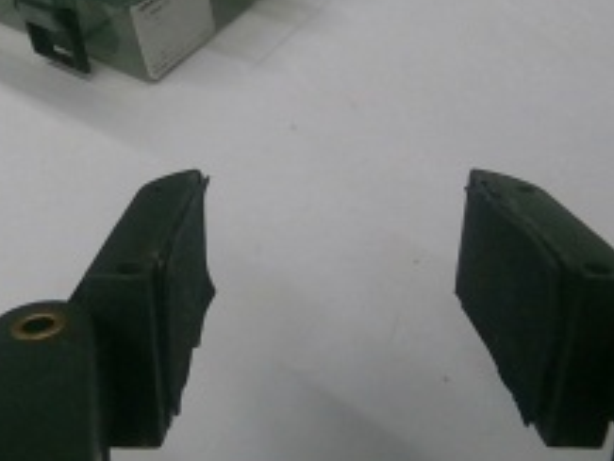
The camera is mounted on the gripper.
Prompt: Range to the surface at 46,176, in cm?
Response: 18.9 cm

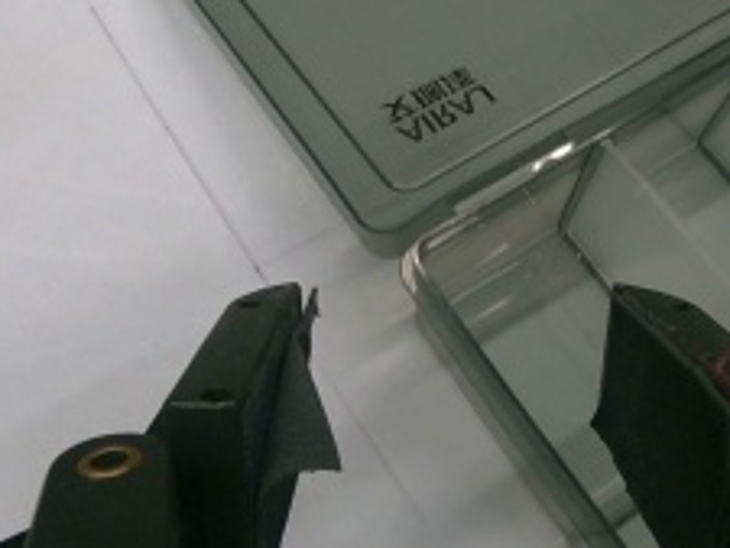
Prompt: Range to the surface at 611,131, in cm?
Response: 15.0 cm

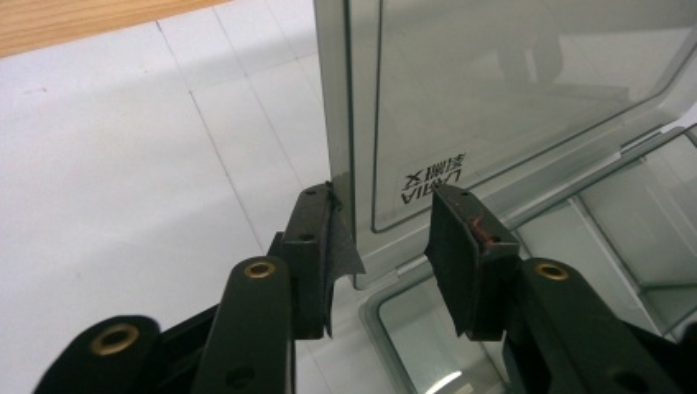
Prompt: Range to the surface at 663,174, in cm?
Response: 16.9 cm

